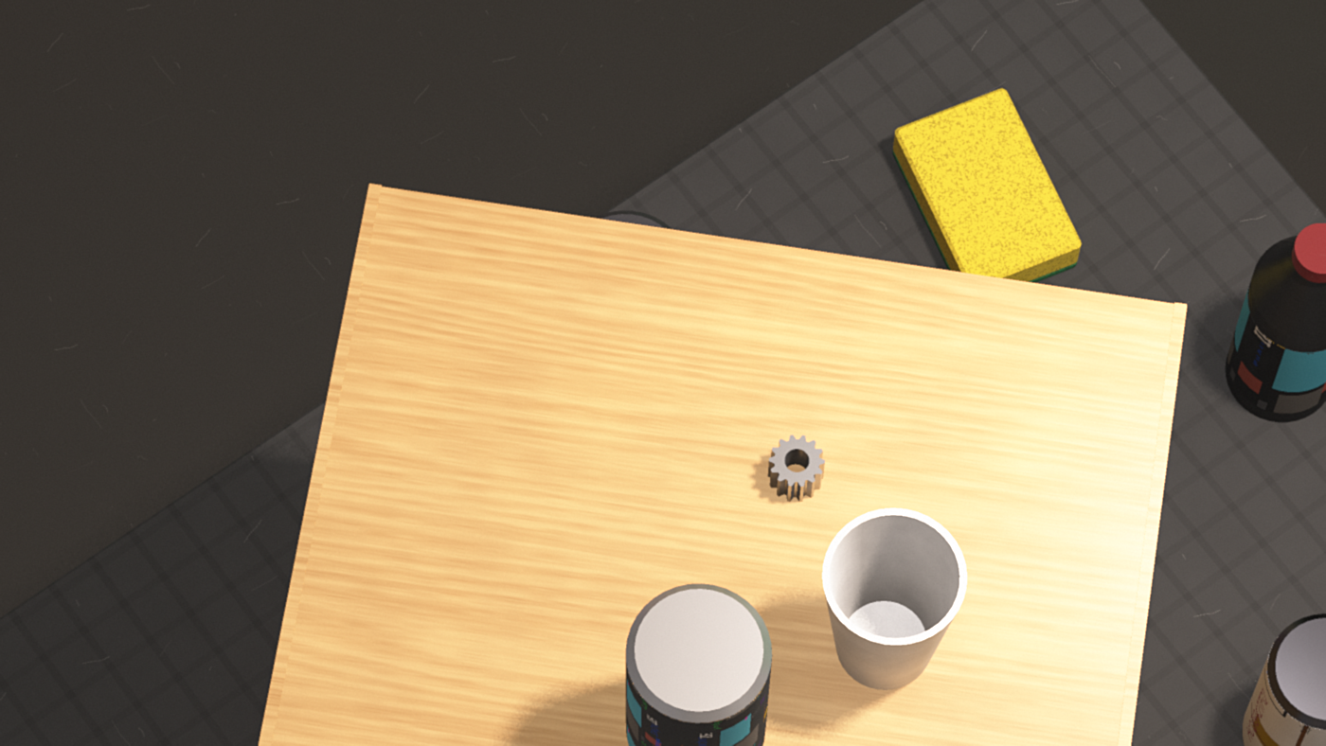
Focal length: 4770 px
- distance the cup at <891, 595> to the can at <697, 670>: 0.16 m.
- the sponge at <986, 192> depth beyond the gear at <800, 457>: 0.48 m.
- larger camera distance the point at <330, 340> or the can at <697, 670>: The point at <330, 340>.
